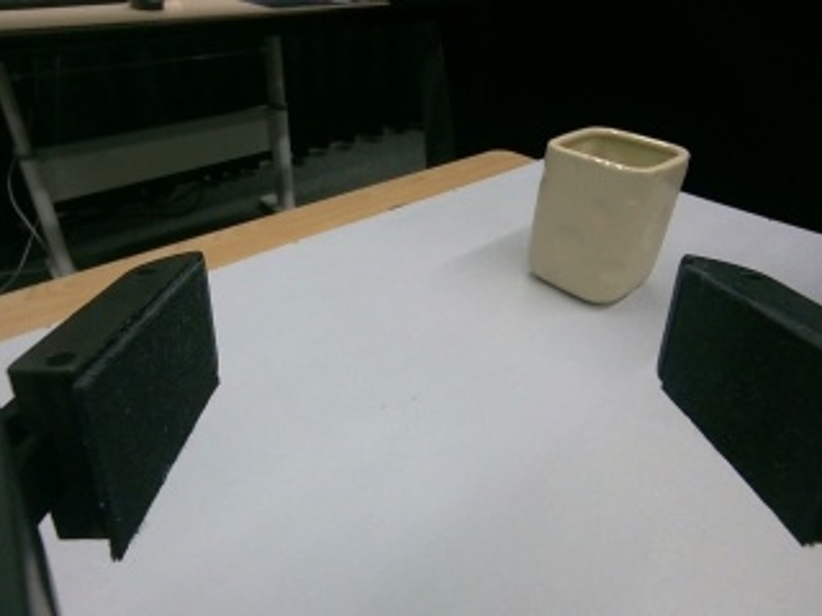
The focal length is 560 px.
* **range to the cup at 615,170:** 36 centimeters
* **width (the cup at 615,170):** 9 centimeters
